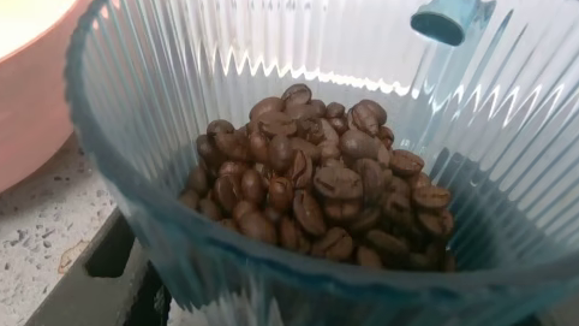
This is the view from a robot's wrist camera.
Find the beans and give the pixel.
(314,193)
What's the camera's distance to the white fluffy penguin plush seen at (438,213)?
I don't see any white fluffy penguin plush in this image.
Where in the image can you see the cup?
(382,283)
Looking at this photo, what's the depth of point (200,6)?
11.3 cm
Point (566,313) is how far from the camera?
7.3 cm
